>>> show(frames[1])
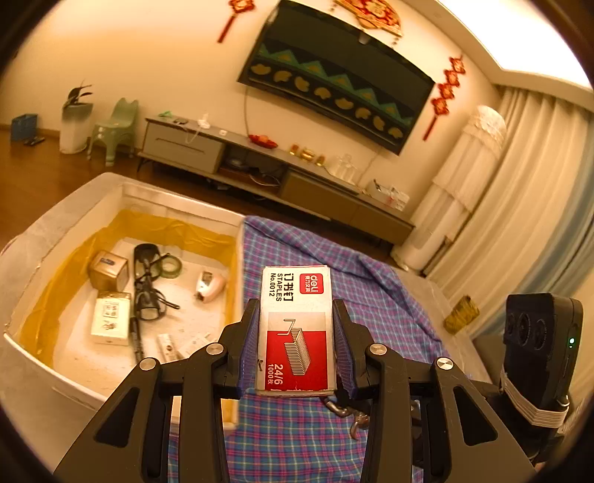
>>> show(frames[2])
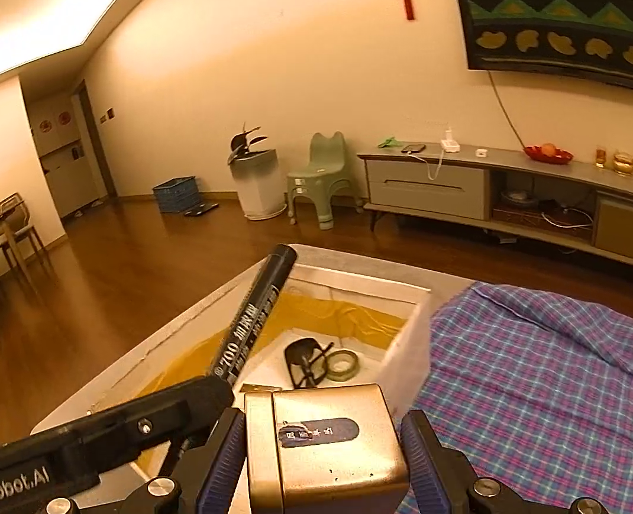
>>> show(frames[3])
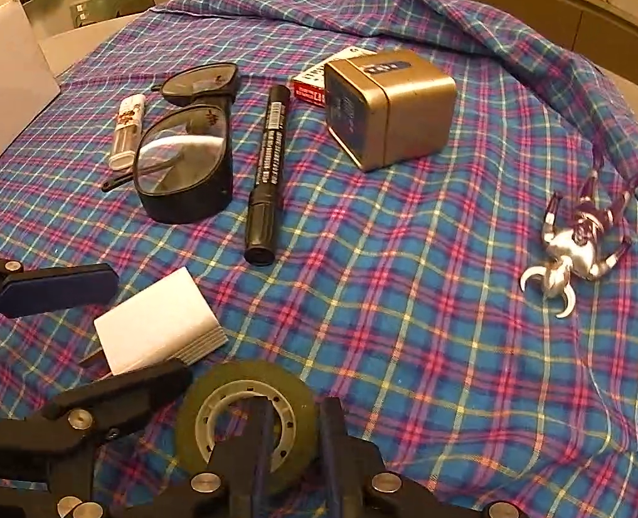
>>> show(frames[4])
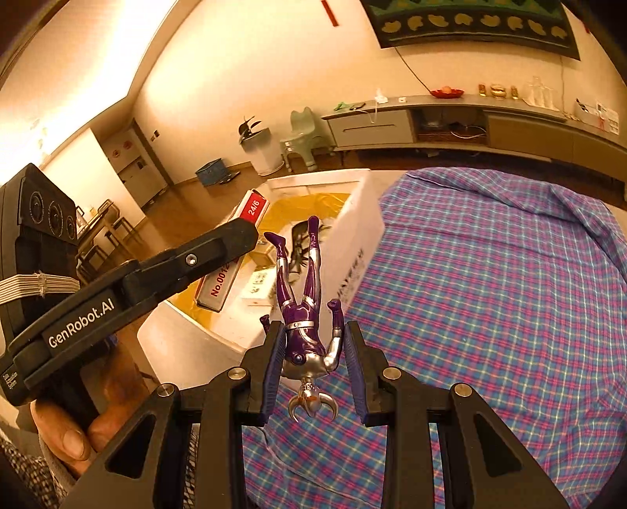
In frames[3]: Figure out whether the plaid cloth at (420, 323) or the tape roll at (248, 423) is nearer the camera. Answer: The tape roll is nearer the lens.
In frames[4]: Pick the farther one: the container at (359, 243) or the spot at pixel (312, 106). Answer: The spot at pixel (312, 106), by depth.
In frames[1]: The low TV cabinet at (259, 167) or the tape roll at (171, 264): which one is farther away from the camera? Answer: It's the low TV cabinet.
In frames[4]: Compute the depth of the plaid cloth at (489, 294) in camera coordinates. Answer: Looks like 0.8 feet.
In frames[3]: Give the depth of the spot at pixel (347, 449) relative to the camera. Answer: 0.3 feet or so.
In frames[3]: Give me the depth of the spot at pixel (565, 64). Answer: Depth: 0.7 feet.
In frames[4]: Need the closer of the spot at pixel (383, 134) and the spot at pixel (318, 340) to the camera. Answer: I'd say the spot at pixel (318, 340).
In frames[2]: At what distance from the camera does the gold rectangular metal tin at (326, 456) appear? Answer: Roughly 0.3 feet.
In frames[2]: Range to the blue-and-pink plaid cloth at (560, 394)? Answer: 1.1 feet.
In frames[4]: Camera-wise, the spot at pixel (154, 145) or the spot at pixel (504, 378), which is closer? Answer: The spot at pixel (504, 378) is closer.
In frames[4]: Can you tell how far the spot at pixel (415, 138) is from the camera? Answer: The camera is 4.1 feet from the spot at pixel (415, 138).
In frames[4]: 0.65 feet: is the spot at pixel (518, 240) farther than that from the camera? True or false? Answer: true
